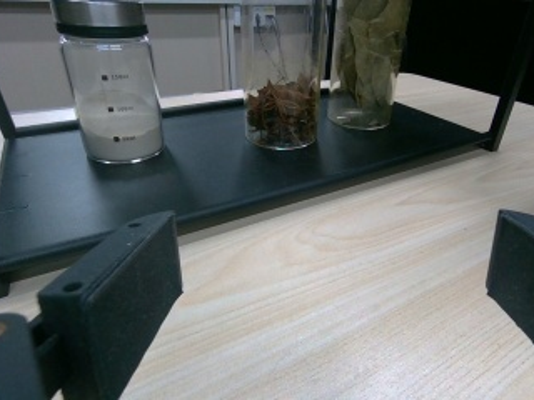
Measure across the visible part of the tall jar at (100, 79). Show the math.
Real span: about 5.4 cm
Opposite edges: (70, 86), (152, 69)
Span in pixels = sqrt((152 - 70)^2 + (86 - 69)^2) = 84 px
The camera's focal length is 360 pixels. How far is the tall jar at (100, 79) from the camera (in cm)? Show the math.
Depth = focal length * real span / span in pixels = 360 * 5.4 / 84 = 23.1 cm
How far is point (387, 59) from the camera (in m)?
0.327
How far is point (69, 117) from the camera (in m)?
0.379
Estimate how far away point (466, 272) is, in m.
0.196
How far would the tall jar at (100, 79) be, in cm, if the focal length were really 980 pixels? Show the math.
Depth = focal length * real span / span in pixels = 980 * 5.4 / 84 = 63.0 cm
